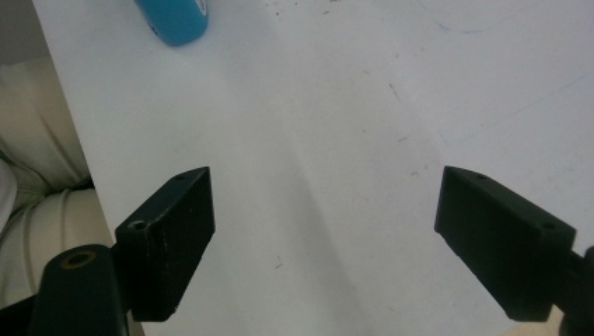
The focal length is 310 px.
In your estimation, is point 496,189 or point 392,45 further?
point 392,45

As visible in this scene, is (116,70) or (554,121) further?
(116,70)

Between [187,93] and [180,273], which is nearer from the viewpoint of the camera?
[180,273]

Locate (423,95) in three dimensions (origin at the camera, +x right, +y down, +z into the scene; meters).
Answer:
(0.099, -0.056, 0.236)

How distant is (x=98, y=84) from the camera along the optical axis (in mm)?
247

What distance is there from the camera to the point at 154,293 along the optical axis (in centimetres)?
6.9

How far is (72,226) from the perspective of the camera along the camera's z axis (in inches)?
13.05

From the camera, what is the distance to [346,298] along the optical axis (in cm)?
20.3

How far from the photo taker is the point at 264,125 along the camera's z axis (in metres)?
0.234

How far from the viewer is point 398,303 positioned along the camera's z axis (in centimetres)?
20.1

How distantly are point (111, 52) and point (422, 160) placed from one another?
0.874ft

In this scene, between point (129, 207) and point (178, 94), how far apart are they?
0.311ft

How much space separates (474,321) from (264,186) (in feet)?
0.544

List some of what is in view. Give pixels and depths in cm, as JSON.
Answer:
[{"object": "blue bottle", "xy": [171, 17], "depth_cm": 21.9}]

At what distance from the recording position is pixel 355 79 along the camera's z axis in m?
0.241

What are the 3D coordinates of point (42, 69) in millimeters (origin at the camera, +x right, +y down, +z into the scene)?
(-301, -117, 359)

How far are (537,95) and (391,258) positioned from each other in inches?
6.70

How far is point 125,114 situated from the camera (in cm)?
24.0
